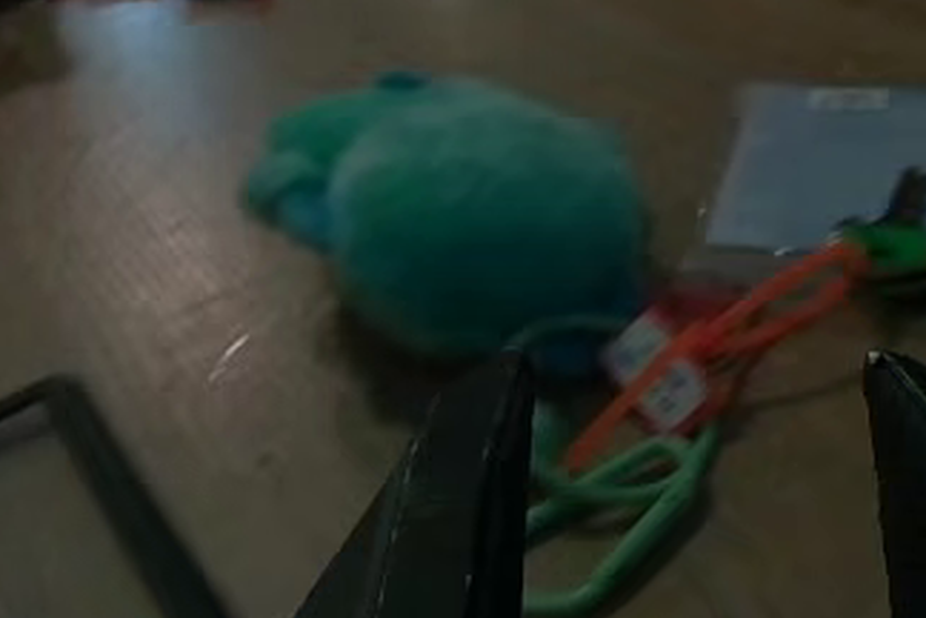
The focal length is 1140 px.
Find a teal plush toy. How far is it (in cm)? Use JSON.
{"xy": [478, 213], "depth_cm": 21.9}
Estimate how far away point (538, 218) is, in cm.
22.4
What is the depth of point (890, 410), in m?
0.106
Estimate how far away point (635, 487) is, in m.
0.207
